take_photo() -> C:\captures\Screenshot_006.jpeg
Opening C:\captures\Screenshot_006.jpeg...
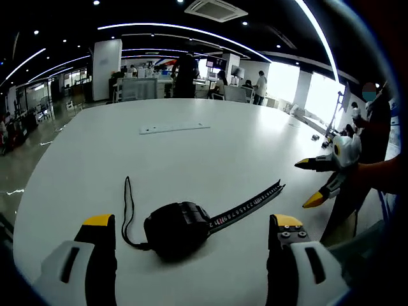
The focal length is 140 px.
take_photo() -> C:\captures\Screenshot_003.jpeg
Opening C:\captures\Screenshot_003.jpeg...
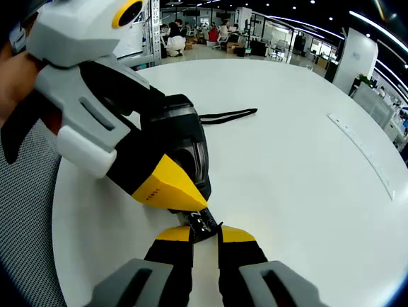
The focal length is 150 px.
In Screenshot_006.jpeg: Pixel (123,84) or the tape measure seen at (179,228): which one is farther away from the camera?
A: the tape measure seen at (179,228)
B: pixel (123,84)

B

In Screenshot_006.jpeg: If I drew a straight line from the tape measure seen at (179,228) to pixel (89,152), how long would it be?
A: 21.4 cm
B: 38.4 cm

B

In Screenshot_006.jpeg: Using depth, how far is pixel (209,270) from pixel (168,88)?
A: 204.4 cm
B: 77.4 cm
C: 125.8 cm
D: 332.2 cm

D

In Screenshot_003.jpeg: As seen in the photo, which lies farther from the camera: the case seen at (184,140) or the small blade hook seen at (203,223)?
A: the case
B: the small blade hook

B

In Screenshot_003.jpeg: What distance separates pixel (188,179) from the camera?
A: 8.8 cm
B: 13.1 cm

A

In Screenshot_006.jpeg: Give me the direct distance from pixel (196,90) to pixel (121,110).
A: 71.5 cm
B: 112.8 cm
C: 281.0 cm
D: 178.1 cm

C

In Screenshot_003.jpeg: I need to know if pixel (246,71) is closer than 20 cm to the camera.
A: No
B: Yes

A

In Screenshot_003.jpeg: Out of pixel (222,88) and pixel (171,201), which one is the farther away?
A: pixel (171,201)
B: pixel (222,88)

B

